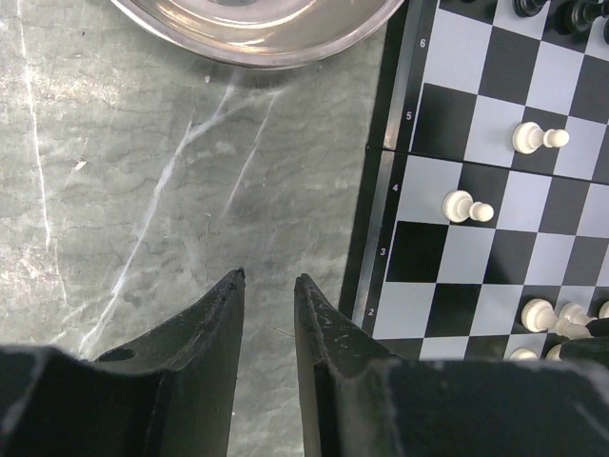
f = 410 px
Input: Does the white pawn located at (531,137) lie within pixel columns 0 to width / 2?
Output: no
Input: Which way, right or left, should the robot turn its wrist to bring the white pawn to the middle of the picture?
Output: right
